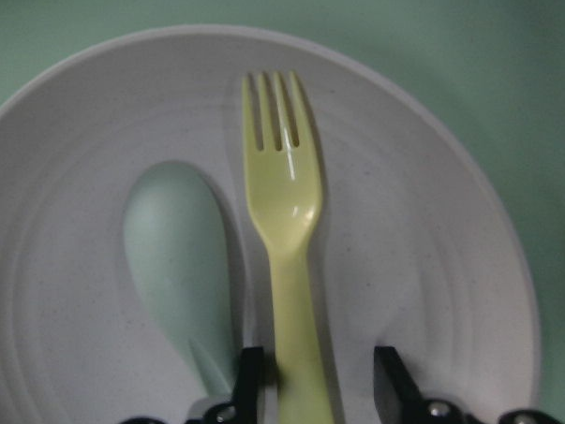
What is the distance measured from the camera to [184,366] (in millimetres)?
159

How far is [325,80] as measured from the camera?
13.2 centimetres

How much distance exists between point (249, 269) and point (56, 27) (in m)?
0.112

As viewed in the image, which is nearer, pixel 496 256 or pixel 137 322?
pixel 496 256

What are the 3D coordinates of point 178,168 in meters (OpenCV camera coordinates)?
(-0.036, -0.015, 0.150)

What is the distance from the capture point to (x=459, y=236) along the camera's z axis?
0.136 m

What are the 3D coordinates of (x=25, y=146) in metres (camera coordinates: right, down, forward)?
(-0.084, -0.022, 0.143)

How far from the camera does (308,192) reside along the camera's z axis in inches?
5.67

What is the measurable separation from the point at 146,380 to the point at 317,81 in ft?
0.399

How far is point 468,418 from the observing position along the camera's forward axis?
109mm

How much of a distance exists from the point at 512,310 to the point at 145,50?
138 mm

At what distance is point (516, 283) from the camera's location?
0.432 ft

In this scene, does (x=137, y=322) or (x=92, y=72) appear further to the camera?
(x=137, y=322)

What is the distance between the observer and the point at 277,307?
0.147 m

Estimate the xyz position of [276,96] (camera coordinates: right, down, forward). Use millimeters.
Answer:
(-2, -37, 141)

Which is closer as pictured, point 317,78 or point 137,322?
point 317,78

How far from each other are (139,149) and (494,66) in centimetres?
12.2

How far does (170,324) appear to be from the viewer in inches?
5.81

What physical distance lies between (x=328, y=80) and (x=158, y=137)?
2.38 inches

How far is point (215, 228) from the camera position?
0.149 meters

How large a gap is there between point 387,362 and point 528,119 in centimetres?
9.3
